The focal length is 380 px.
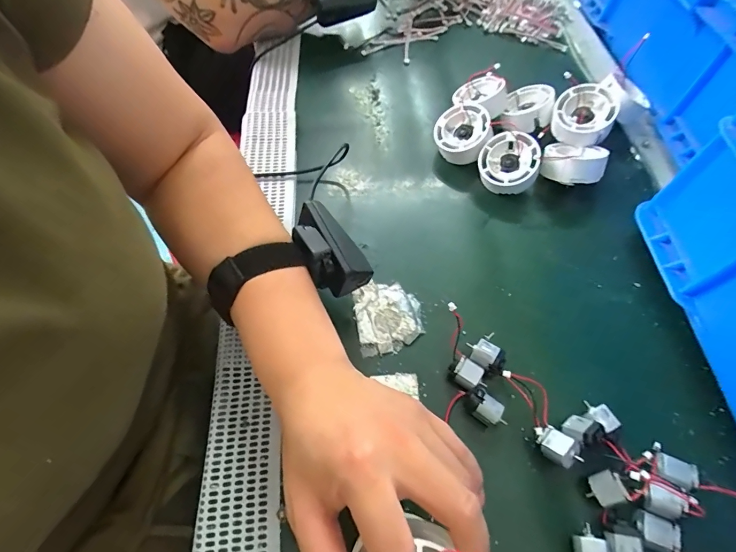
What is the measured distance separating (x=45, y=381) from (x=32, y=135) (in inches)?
3.67

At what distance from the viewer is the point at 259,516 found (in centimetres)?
24.5

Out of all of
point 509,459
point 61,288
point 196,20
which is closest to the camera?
point 61,288

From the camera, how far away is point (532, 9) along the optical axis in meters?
0.52

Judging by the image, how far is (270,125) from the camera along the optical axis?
42.3 centimetres

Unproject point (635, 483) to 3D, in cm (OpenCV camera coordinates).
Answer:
(16.9, 13.1, 24.3)

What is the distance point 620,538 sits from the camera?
22.9 cm

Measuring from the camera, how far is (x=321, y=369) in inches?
8.63

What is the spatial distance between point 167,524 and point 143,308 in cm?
18.5

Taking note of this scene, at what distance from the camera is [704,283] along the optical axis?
286mm

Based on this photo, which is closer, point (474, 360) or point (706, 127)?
point (474, 360)

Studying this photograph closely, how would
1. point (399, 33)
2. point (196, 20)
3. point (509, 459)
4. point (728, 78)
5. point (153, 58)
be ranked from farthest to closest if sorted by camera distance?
1. point (399, 33)
2. point (196, 20)
3. point (728, 78)
4. point (509, 459)
5. point (153, 58)

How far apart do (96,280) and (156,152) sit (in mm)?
124

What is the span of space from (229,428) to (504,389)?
0.20 m

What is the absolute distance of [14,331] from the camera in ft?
0.45

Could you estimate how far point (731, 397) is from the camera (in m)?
0.27

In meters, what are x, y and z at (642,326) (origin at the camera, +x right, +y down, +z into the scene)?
(0.224, 0.041, 0.313)

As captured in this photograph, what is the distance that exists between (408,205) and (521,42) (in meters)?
0.33

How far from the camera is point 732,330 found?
0.27m

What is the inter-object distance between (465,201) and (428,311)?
128mm

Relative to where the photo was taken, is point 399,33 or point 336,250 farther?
point 399,33

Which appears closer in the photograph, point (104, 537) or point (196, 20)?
point (104, 537)

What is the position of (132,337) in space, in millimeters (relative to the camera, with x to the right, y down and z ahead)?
(-110, 29, 179)
